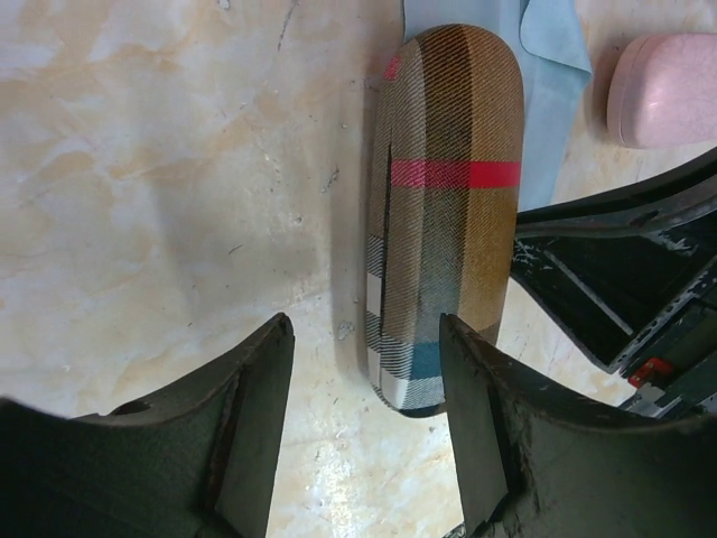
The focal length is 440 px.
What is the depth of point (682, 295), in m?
0.14
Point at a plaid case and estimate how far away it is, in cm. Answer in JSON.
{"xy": [449, 123], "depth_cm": 15.0}
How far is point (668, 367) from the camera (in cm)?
15.5
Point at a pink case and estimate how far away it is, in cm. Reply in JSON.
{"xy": [663, 89], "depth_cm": 22.6}
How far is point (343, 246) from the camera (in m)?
0.18
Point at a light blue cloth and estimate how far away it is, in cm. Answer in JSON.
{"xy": [541, 30], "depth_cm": 20.7}
